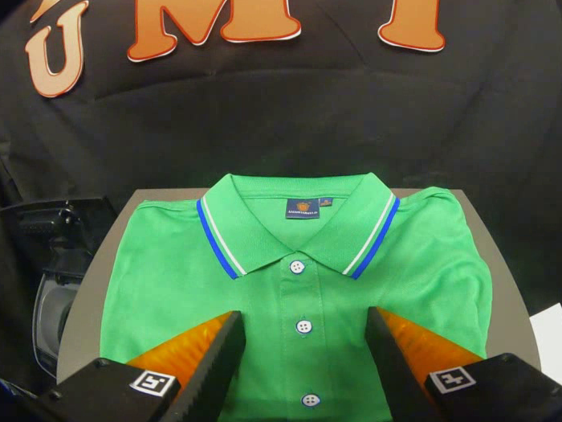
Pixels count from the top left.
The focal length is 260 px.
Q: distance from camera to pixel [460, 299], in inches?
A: 4.8 inches
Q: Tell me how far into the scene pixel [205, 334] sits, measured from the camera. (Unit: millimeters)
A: 112 millimeters
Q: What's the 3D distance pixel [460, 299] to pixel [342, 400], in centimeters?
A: 9.9 centimeters
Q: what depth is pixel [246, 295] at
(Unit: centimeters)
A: 15.0 centimeters
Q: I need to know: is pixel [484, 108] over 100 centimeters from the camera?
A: No
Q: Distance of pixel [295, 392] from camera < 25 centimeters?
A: Yes
